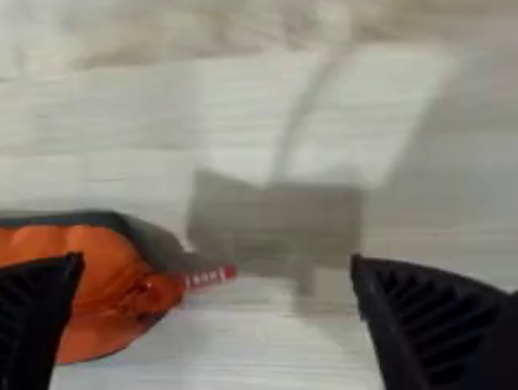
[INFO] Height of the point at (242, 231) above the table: 0 cm.
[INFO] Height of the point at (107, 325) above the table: 4 cm.
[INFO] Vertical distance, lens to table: 30 cm.
